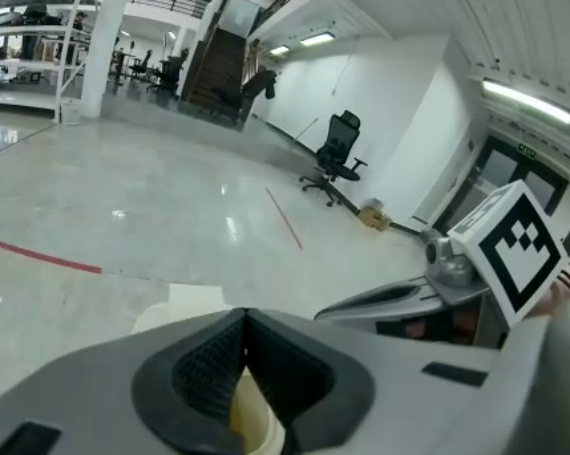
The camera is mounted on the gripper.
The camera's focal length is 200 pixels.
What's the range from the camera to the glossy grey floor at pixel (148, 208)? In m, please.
About 0.948 m from the camera.
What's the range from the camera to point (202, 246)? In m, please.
The camera is 0.963 m from point (202, 246).
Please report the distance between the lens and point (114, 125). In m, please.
It's 1.599 m away.
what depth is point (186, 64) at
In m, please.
2.873 m or so.
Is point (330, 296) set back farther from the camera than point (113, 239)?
yes
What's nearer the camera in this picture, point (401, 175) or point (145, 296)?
Point (145, 296), it seems.
